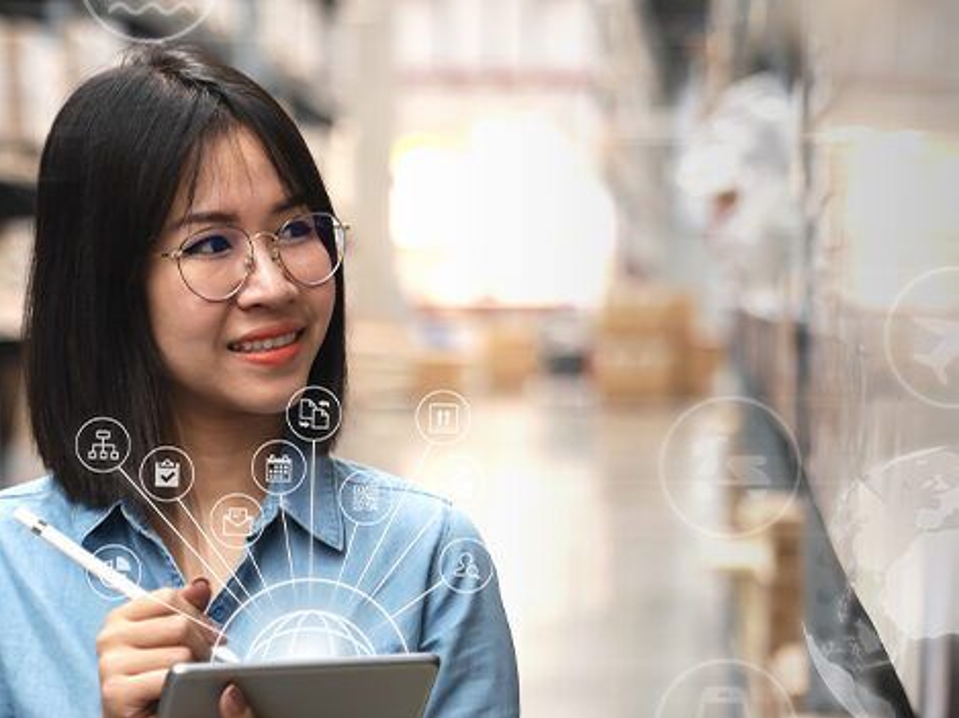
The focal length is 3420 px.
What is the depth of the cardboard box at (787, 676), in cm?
365.3
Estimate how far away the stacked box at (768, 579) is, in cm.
380.5
